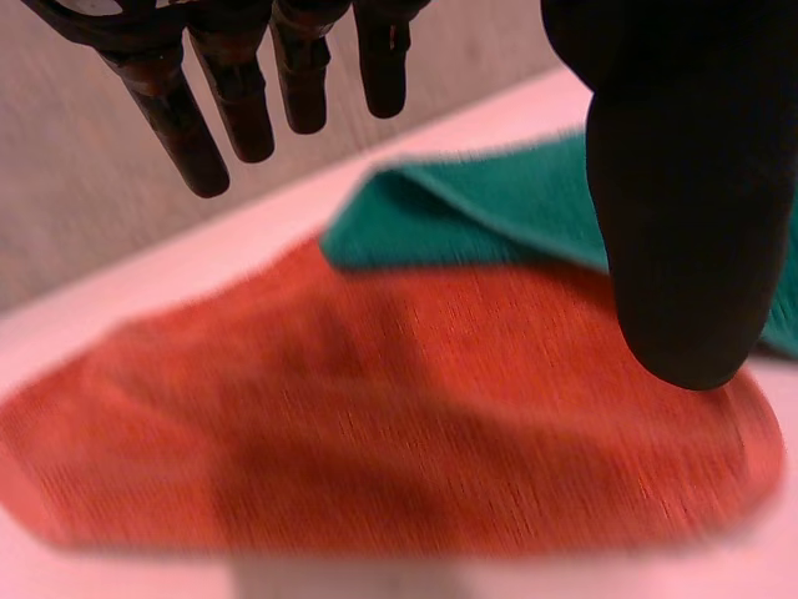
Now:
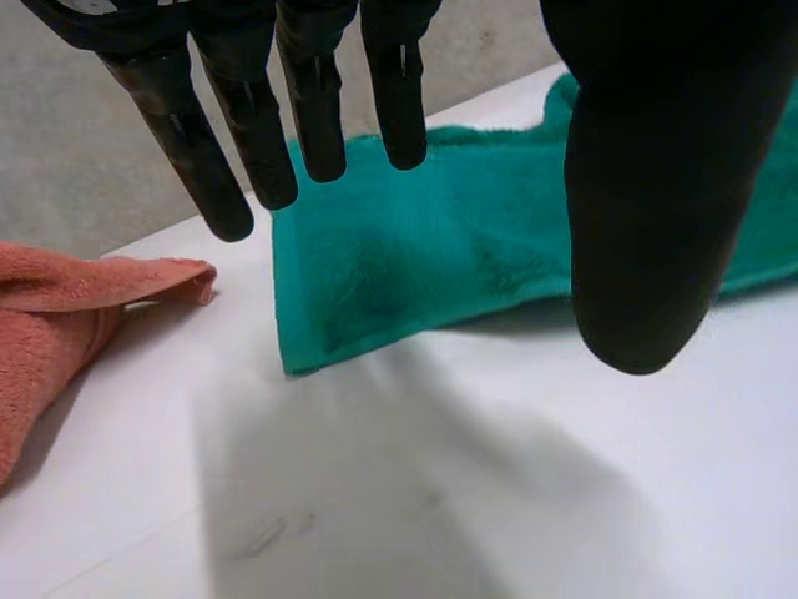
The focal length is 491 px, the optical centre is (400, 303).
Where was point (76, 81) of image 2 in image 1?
[63, 106]
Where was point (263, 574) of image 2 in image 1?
out of view
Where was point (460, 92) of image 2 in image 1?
[446, 106]
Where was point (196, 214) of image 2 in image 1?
[185, 232]
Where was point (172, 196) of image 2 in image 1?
[161, 216]
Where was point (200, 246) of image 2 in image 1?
[187, 275]
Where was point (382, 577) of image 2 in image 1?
out of view
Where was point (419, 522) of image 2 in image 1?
out of view
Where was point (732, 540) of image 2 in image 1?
out of view
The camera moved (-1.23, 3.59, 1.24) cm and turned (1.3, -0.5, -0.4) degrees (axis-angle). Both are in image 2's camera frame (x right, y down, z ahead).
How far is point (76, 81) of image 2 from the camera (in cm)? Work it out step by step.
Same point in image 1: (63, 106)
Lens distortion: small
Without the rotation = (63, 106) rotated by (-1.3, 0.5, 0.4) degrees = (74, 118)
Parallax in y = 118 - 81 = 37 px
Pixels from centre = 118 - 303 = -185 px
Depth = (focal length × move down - pixels from centre × move ahead) / parallax = (491 × 3.59 - (-185) × 1.24) / 37 = (1762.69 - (-229.4)) / 37 = 1992.09 / 37 = 53.8 cm
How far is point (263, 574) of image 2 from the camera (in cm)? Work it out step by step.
Same point in image 1: out of view, so can't triangulate
Depth ≈ 13.5 cm
